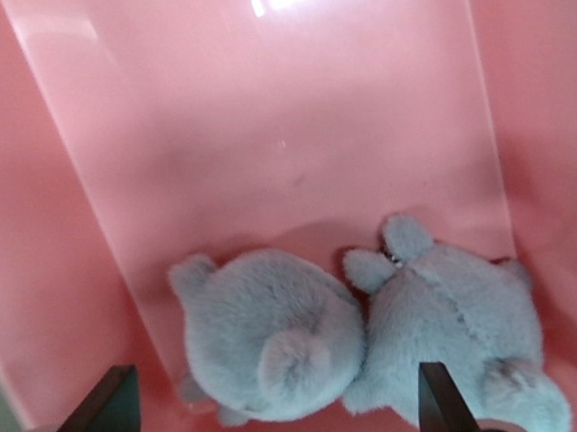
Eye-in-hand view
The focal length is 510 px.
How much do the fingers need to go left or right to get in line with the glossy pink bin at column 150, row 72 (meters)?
0.070 m to the left
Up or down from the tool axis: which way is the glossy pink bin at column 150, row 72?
Up
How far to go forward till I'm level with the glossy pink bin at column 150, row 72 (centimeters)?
Approximately 10.4 cm
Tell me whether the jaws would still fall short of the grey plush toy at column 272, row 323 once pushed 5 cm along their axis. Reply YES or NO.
YES
